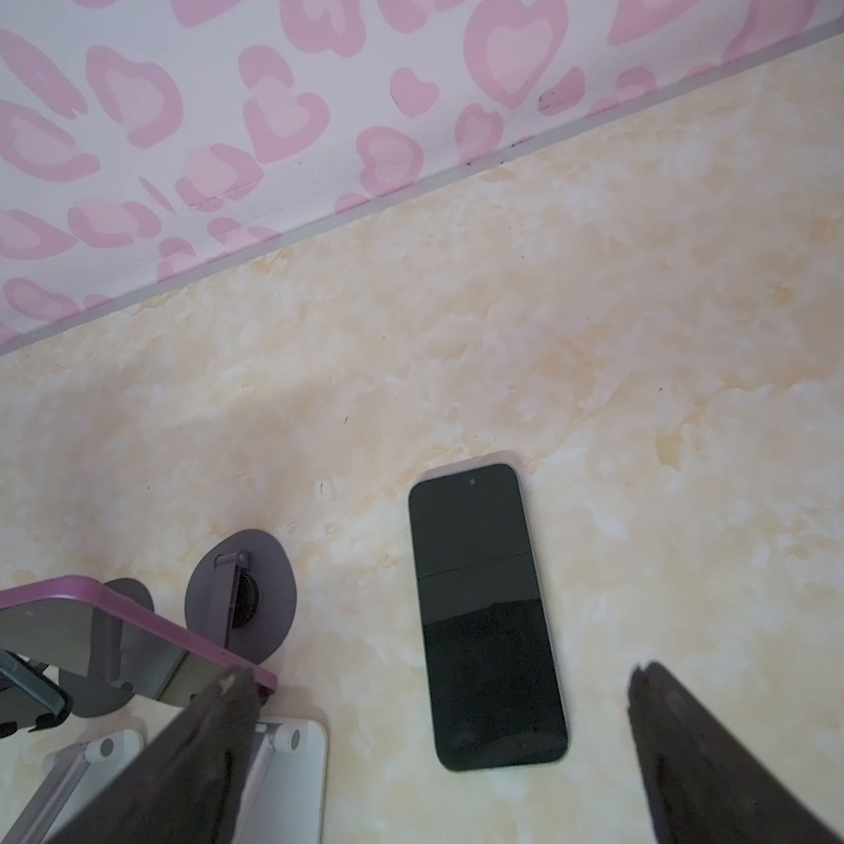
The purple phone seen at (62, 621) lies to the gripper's left.
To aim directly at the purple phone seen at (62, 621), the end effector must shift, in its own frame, down.
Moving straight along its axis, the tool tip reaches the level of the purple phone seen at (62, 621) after 0.076 m.
